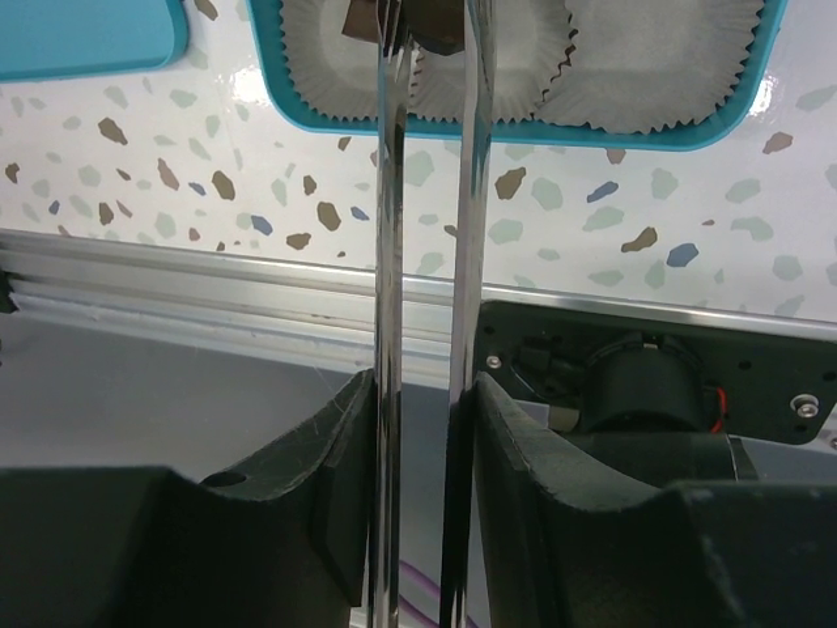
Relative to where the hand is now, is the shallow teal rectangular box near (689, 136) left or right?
I'd say right.
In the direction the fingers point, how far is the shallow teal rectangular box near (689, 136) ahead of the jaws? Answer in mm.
92 millimeters in the pointing direction.
